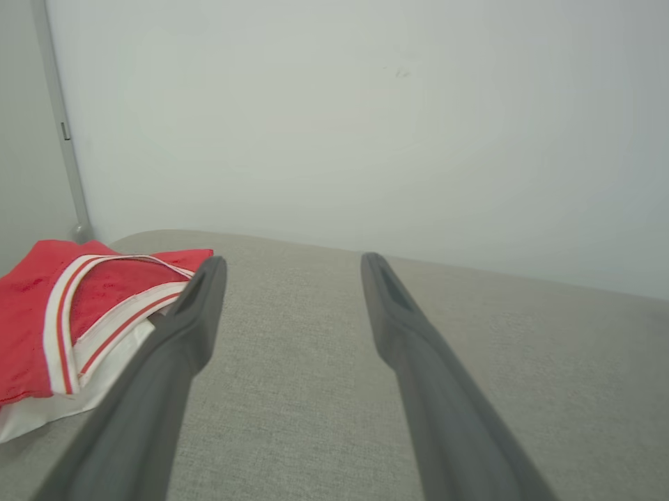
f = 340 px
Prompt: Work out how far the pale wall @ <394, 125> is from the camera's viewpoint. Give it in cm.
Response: 60.0 centimeters

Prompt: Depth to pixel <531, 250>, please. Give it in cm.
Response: 67.1 centimeters

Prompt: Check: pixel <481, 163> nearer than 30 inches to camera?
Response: yes

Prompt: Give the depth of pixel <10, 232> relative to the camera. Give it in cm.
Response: 57.8 centimeters

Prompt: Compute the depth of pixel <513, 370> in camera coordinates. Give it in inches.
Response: 12.2 inches

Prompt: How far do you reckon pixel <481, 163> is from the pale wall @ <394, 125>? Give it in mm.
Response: 166 millimeters

